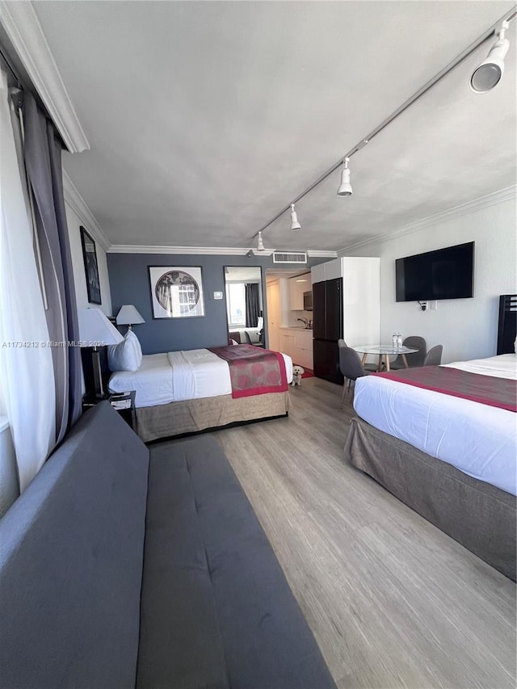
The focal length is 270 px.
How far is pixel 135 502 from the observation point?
1161 mm

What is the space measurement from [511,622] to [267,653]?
1.18m

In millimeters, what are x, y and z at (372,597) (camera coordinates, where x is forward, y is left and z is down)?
(1251, -537, 1188)

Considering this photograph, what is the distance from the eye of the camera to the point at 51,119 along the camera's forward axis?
1.50 m

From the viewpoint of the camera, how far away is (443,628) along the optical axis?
3.69 feet

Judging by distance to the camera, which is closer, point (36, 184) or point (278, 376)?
point (36, 184)

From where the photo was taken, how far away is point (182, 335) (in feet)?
15.9

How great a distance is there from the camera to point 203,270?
15.9 ft

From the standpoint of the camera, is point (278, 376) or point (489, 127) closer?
point (489, 127)

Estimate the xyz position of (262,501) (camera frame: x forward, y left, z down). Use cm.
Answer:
(190, -3, 112)

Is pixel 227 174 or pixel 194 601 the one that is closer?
pixel 194 601

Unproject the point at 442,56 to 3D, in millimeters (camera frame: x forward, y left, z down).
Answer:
(1253, -865, -1357)

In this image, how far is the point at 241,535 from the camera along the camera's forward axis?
1098 millimetres

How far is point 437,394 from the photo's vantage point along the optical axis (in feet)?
5.38

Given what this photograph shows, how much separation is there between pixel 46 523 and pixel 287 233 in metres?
4.15

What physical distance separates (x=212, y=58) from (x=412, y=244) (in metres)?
3.74

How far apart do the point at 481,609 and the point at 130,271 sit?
512 centimetres

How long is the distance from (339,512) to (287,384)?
5.42ft

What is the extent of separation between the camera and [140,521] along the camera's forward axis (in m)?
1.11

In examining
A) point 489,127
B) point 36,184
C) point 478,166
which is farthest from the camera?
point 478,166

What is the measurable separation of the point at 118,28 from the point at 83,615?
1.96 m

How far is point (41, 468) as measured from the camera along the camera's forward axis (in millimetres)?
1011

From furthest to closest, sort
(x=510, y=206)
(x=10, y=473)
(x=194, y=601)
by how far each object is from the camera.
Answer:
1. (x=510, y=206)
2. (x=10, y=473)
3. (x=194, y=601)
